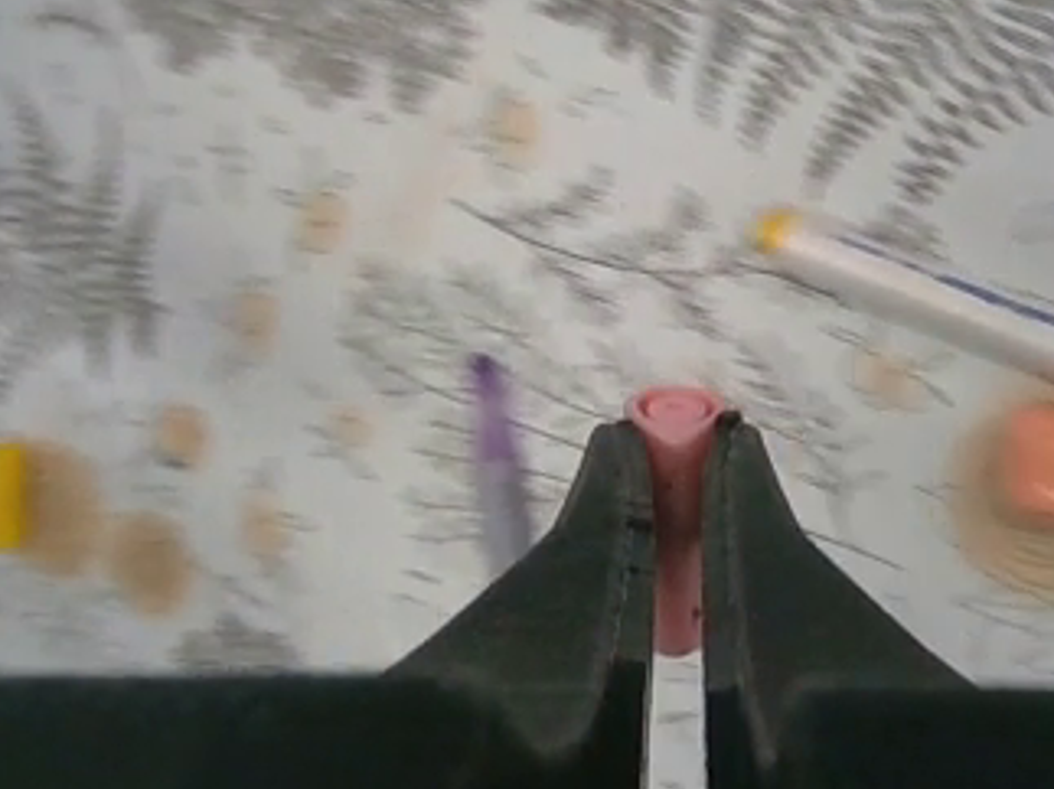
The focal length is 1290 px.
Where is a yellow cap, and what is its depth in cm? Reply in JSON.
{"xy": [8, 493], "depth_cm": 37.5}
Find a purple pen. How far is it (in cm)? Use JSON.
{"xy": [497, 451], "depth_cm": 31.3}
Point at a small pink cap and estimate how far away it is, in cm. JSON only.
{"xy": [673, 422], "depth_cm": 14.1}
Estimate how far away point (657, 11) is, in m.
0.298
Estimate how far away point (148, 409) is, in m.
0.361
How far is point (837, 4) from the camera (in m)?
0.281
